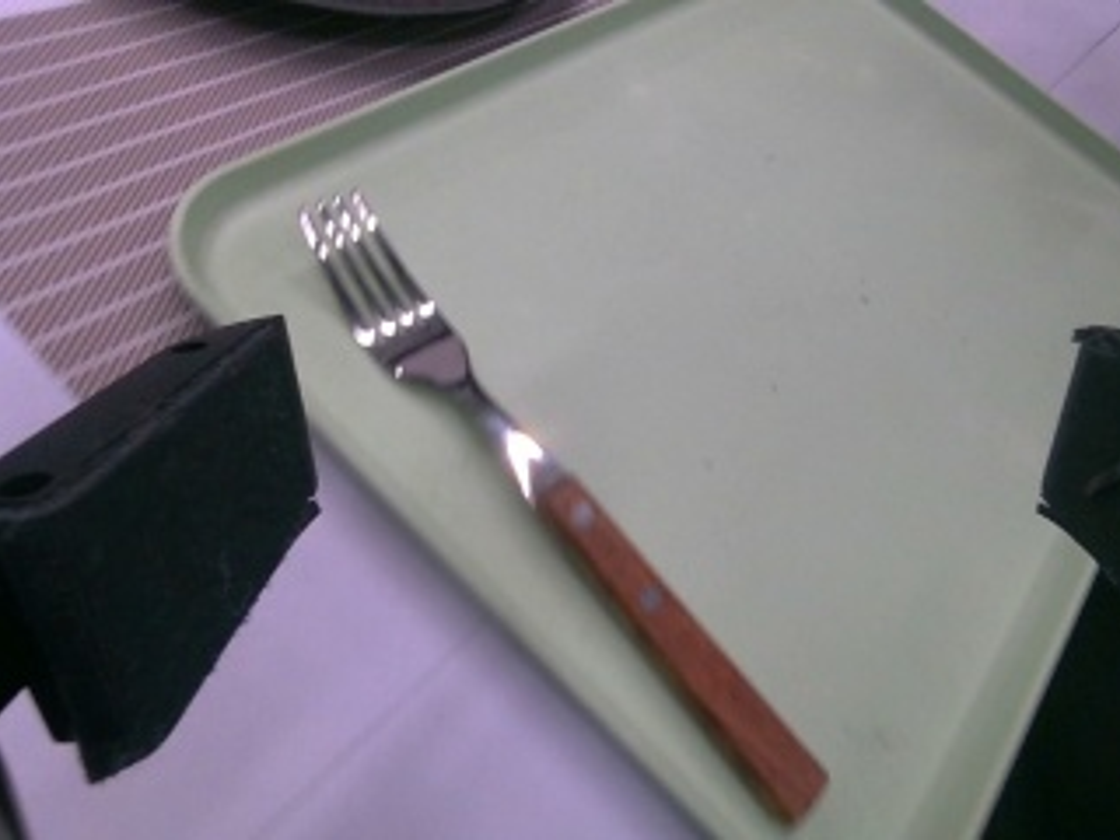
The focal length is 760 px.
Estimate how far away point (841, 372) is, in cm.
26.0
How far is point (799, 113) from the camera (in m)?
0.33
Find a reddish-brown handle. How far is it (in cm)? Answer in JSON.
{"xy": [782, 771], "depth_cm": 18.3}
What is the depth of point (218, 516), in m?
0.07
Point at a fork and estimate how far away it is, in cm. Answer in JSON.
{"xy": [407, 337], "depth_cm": 21.6}
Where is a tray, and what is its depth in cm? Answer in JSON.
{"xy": [768, 236], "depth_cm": 28.4}
